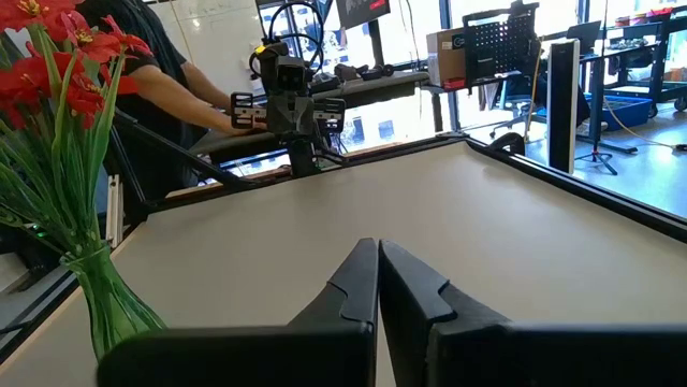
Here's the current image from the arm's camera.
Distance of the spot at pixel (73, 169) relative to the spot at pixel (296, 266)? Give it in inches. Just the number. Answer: 10.4
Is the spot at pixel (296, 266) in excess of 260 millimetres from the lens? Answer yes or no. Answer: Yes.
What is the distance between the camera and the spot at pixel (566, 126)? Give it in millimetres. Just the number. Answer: 2328
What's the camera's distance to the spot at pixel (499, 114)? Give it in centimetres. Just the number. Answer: 373.8
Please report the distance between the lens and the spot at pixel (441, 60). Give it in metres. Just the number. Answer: 2.390
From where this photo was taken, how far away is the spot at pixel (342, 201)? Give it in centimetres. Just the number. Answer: 61.8
